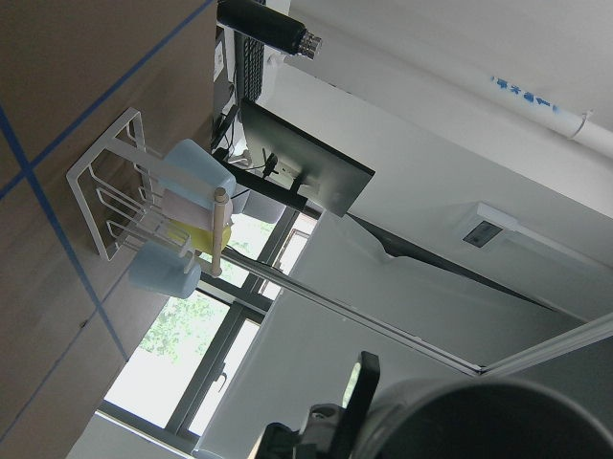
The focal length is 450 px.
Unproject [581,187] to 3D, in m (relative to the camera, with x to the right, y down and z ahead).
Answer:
(1.399, -0.225, 2.264)

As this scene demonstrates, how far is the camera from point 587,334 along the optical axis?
94.0cm

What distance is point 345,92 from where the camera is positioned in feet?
7.424

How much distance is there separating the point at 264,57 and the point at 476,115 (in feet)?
4.619

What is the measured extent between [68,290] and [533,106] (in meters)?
2.337

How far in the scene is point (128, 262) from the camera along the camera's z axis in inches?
32.57

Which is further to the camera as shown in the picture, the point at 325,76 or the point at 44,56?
the point at 325,76

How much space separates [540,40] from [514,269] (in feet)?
4.377

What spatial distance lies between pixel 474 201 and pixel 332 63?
108.4 centimetres

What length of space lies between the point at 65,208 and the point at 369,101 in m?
1.921

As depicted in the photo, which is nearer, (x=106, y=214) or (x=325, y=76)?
(x=106, y=214)

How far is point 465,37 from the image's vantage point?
2508 millimetres

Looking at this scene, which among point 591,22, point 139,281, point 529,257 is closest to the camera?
point 139,281

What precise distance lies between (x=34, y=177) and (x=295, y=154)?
2.036 feet

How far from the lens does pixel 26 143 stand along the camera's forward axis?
0.435 meters

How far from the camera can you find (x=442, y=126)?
227.7 centimetres

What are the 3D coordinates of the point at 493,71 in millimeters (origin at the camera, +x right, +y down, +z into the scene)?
(1051, -907, 2506)

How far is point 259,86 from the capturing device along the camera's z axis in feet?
4.682

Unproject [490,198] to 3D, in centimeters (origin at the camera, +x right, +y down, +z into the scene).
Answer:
(100.3, -18.4, 243.2)

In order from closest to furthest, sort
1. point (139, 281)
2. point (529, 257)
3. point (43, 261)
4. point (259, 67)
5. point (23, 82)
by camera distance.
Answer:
point (23, 82)
point (43, 261)
point (139, 281)
point (259, 67)
point (529, 257)

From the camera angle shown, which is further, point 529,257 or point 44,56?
point 529,257

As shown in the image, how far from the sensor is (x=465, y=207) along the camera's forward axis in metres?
2.568

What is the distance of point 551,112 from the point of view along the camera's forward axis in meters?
2.275
